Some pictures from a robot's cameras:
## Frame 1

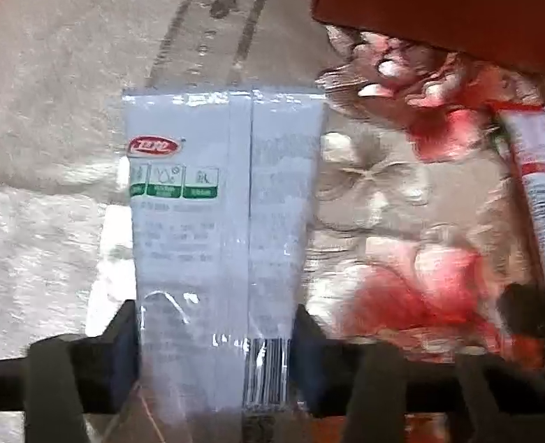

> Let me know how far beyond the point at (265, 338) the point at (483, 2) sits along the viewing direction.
2.3in, approximately.
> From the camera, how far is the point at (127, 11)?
I'd estimate 8.3in.
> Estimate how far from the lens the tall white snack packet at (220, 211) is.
The camera is 5.8in from the tall white snack packet at (220, 211).
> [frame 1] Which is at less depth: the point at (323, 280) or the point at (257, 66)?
That would be the point at (323, 280).
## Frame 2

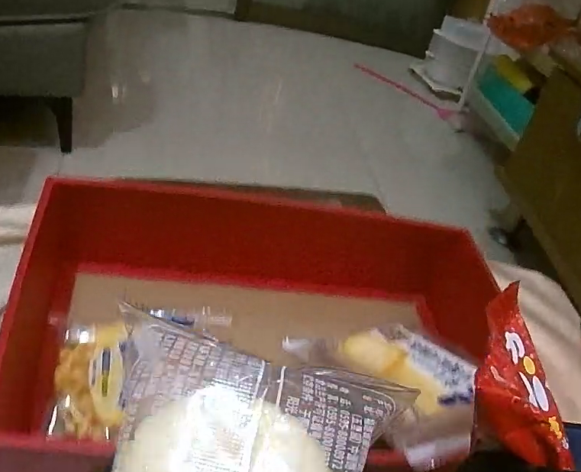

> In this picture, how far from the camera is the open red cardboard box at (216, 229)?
14.3in.
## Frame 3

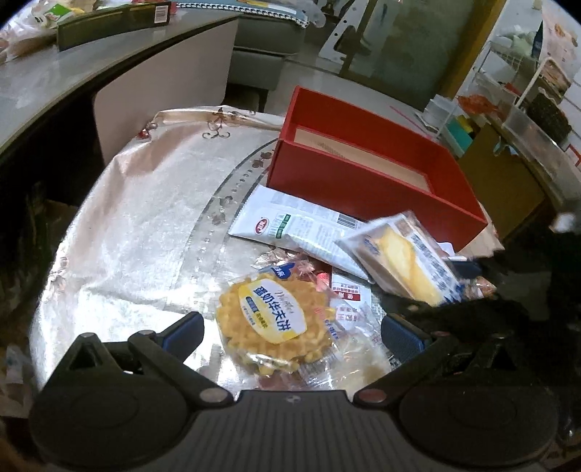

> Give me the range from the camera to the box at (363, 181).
10.5in, roughly.
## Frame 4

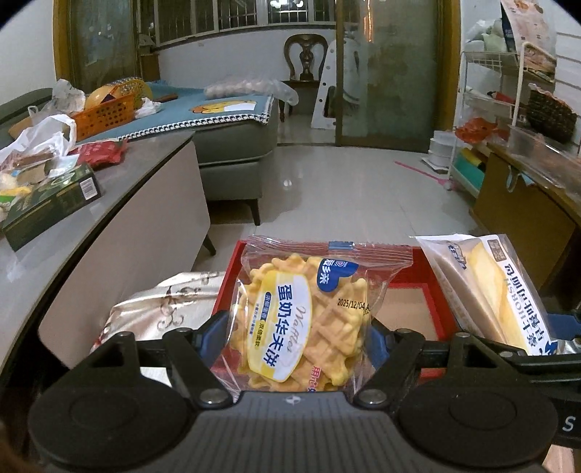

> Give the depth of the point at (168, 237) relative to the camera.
Approximately 20.7in.
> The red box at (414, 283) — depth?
Estimated at 14.5in.
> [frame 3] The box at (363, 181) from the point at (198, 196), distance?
Roughly 6.7in.
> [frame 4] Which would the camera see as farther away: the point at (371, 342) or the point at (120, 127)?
The farther one is the point at (120, 127).
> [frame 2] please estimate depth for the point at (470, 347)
It's roughly 14.2in from the lens.
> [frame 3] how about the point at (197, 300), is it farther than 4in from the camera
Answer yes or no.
Yes
